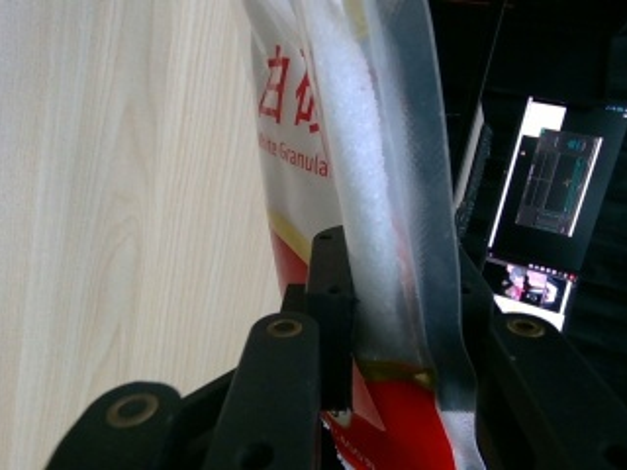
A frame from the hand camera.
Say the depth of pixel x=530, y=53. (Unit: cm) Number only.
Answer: 144.7
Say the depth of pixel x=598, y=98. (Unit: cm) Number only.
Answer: 135.8
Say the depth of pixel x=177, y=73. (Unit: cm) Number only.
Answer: 30.8
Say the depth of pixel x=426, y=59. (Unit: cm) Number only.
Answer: 6.9
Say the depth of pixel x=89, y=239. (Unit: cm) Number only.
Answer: 28.0
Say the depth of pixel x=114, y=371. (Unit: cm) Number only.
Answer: 33.1
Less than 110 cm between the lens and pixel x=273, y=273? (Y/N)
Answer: Y
